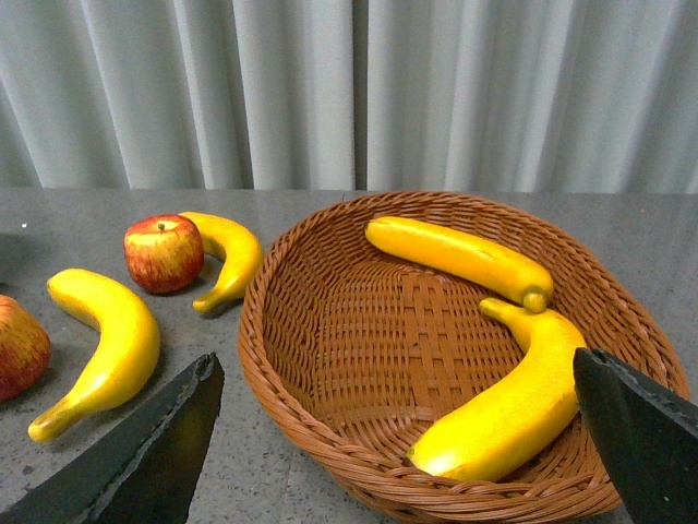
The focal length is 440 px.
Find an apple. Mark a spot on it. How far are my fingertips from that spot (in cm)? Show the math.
Where the fingertips would meet: at (383, 365), depth ≈ 10.0 cm
Apple: at (164, 245), depth ≈ 37.9 cm
Forward = object depth - fingertip depth = 37.9 - 10.0 = 27.9 cm
Right of the fingertips ≈ -17.0 cm
Down from the fingertips ≈ -4.2 cm
Straight-line distance = √(forward² + right² + down²) = √(27.9² + (-17.0)² + (-4.2)²) = 32.9 cm
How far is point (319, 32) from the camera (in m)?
0.55
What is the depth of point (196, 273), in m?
0.41
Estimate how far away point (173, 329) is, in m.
0.36
